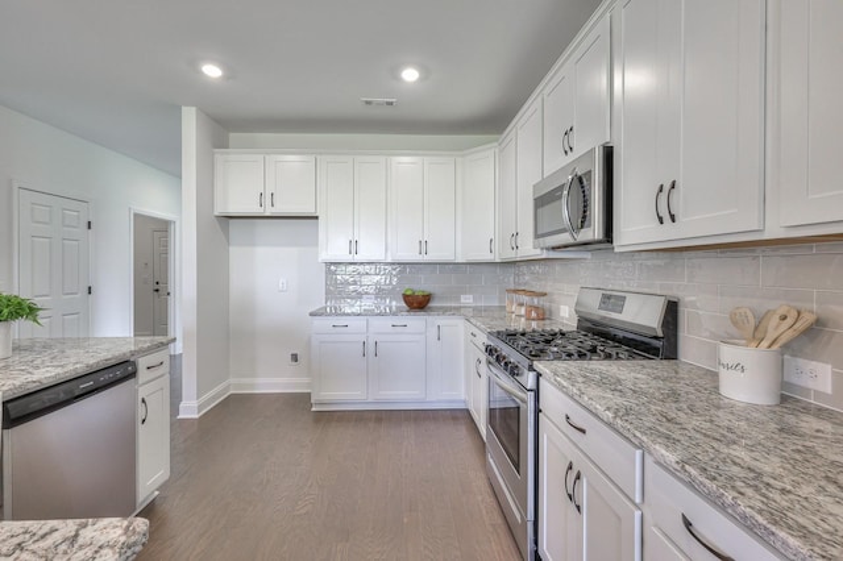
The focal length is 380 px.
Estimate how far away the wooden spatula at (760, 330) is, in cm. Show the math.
Edge pixels: (767, 310), (755, 347)
True span across the view ≈ 12.0 cm
Span in the image = √((767 - 755)² + (347 - 310)²) = 39 px
Depth = focal length · true span / span in the image = 380 · 12.0 / 39 = 116.9 cm
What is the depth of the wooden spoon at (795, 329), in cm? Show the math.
Edge pixels: (773, 349), (811, 311)
True span across the view ≈ 15.0 cm
Span in the image = √((811 - 773)² + (349 - 311)²) = 54 px
Depth = focal length · true span / span in the image = 380 · 15.0 / 54 = 105.6 cm
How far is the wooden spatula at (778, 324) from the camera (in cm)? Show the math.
Edge pixels: (796, 308), (757, 347)
True span across the view ≈ 16.0 cm
Span in the image = √((796 - 757)² + (347 - 308)²) = 55 px
Depth = focal length · true span / span in the image = 380 · 16.0 / 55 = 110.5 cm
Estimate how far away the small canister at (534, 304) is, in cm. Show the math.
Edge pixels: (535, 291), (535, 320)
True span across the view ≈ 22.9 cm
Span in the image = 320 - 291 = 29 px
Depth = focal length · true span / span in the image = 380 · 22.9 / 29 = 300.1 cm
